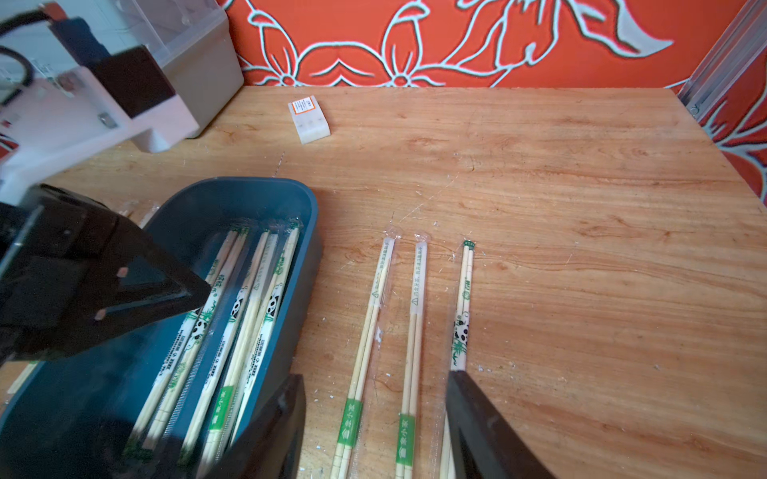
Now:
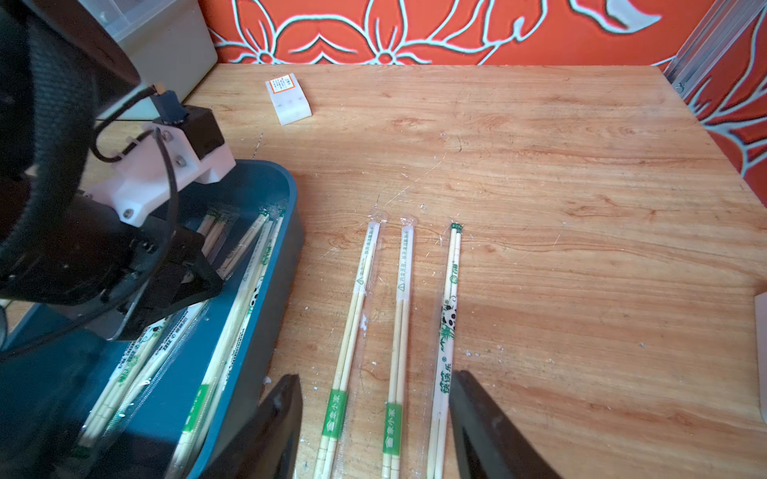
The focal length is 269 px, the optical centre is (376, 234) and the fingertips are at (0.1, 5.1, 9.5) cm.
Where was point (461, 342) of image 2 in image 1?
[473, 357]
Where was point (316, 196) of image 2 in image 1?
[334, 211]
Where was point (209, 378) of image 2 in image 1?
[232, 380]
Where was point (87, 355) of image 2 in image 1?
[118, 355]
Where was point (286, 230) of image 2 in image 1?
[307, 244]
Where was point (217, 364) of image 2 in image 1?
[239, 367]
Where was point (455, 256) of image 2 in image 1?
[467, 272]
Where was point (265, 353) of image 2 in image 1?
[285, 361]
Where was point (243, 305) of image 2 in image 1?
[258, 311]
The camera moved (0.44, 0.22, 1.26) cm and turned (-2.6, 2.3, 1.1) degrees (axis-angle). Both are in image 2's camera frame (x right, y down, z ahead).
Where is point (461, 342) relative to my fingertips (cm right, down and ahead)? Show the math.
Same point in image 1: (473, 357)
Lens distortion: small
With the camera's turn undone = (473, 357) rotated by (2.6, -2.3, -1.1) degrees = (461, 339)
Disparity in y = 339 - 342 = -3 px, too small to triangulate
Depth: about 21.7 cm
Right of the camera: about 6.9 cm
Down from the camera: about 8.2 cm
From the fingertips = (right, down, depth) - fingertips = (6.9, 8.2, 21.7) - (0.1, 5.1, 9.5) = (6.8, 3.1, 12.2) cm
Between the fingers? no
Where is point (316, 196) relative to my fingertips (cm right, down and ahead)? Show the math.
Same point in image 1: (334, 211)
Lens distortion: small
With the camera's turn undone = (334, 211) rotated by (2.6, -2.3, -1.1) degrees = (322, 199)
Disparity in x = 322 - 316 = 6 px, too small to triangulate
Depth: about 31.5 cm
Right of the camera: about -7.0 cm
Down from the camera: about -4.2 cm
From the fingertips = (right, down, depth) - fingertips = (-7.0, -4.2, 31.5) - (0.1, 5.1, 9.5) = (-7.1, -9.3, 22.0) cm
Between the fingers? no
